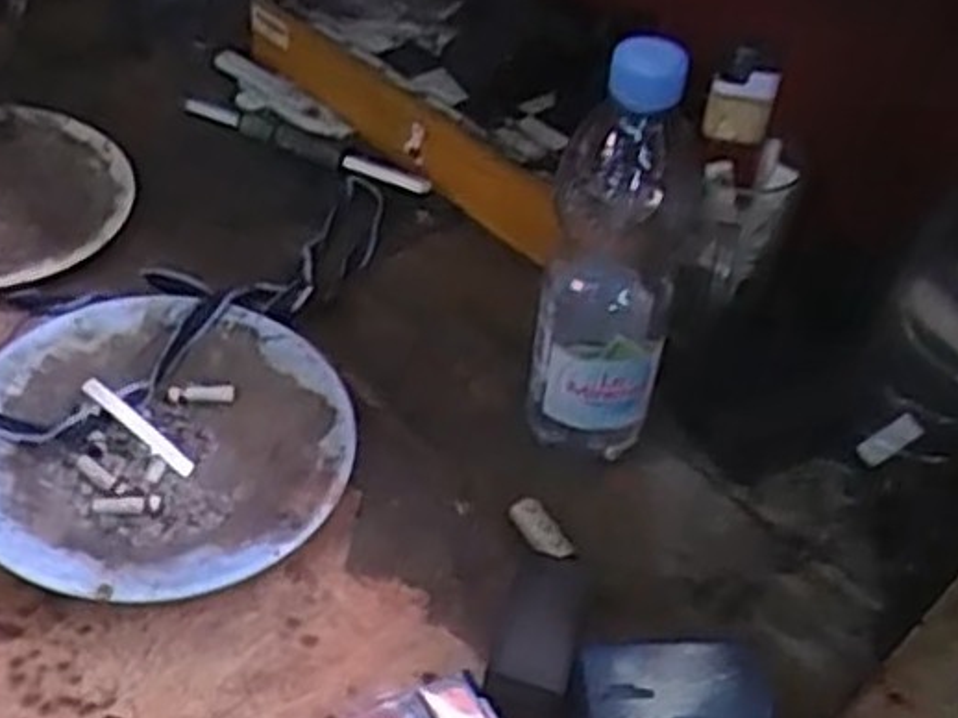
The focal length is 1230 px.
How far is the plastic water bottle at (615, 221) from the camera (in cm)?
59.4
